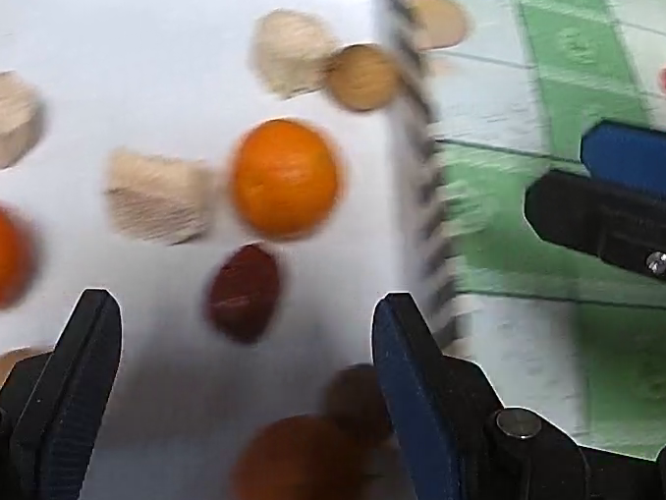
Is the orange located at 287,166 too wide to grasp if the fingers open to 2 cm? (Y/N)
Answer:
Y.
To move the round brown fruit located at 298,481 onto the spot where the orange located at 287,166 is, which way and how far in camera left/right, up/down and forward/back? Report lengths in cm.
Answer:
0.0 cm left, 7.0 cm up and 4.5 cm forward.
